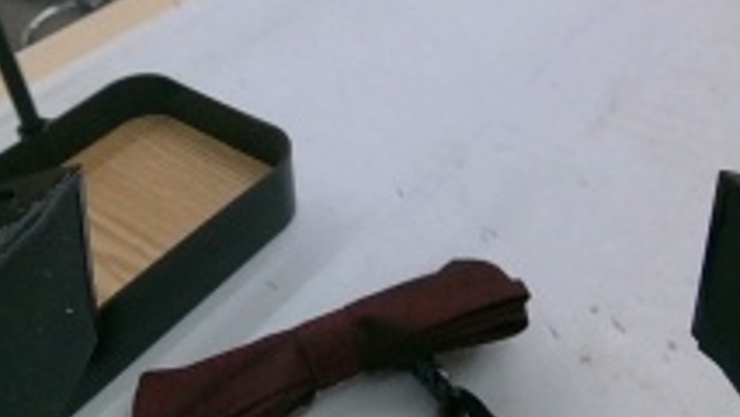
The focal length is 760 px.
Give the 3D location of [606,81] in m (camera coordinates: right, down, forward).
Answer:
(0.107, -0.058, 0.348)

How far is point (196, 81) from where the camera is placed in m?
0.37

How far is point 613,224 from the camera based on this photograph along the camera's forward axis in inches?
11.16

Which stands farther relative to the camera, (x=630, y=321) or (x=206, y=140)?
(x=206, y=140)

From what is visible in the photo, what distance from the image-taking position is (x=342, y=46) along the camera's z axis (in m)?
0.38

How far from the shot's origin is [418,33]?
387 mm

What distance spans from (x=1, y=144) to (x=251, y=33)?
0.14 meters

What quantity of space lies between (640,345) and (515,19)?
203 millimetres

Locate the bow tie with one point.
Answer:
(331, 356)

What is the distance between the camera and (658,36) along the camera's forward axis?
37.2 cm

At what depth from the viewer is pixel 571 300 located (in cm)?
25.9

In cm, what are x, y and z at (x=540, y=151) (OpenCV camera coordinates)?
(6.9, -2.4, 31.4)

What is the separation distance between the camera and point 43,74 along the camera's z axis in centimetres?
40.5

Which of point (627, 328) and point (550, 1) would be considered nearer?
point (627, 328)

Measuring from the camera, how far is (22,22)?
169.1cm

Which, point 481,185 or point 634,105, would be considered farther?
point 634,105

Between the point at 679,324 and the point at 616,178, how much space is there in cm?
7.1
